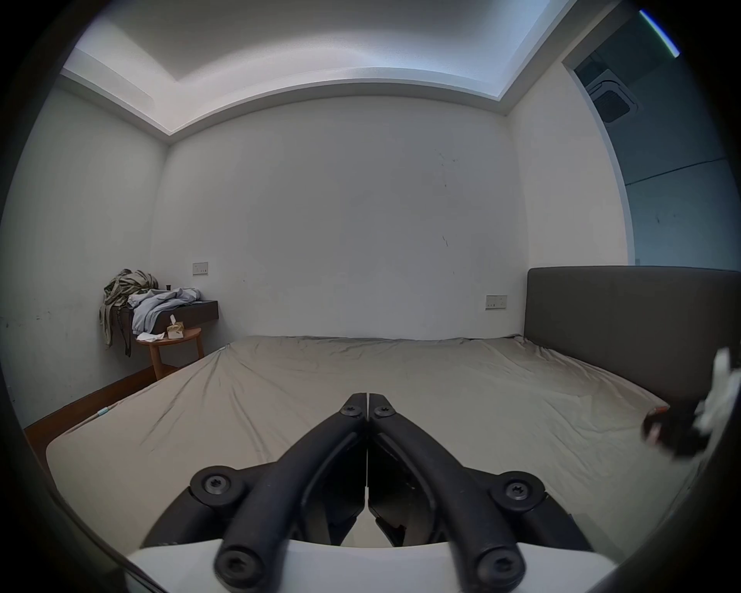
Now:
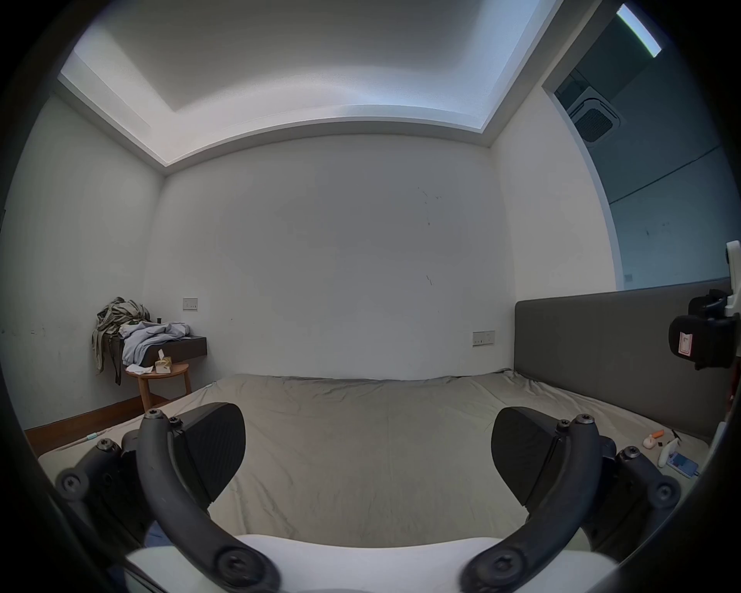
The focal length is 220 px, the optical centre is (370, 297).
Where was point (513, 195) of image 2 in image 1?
[528, 164]
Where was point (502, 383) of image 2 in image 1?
[514, 347]
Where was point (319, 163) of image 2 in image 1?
[333, 124]
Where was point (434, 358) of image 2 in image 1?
[447, 319]
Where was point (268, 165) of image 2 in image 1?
[279, 126]
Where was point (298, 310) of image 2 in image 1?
[313, 269]
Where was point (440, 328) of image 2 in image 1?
[454, 290]
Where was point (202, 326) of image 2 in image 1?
[213, 290]
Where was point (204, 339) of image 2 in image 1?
[215, 303]
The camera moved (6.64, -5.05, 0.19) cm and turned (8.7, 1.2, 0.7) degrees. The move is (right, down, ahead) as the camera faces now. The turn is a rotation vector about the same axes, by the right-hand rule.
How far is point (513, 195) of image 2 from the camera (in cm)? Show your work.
Match in image 1: (528, 164)
Lens distortion: too large to triangulate
Depth by eye ≈ 132.2 cm
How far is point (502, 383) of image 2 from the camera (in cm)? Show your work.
Match in image 1: (514, 347)
Lens distortion: too large to triangulate
Depth by eye ≈ 112.6 cm
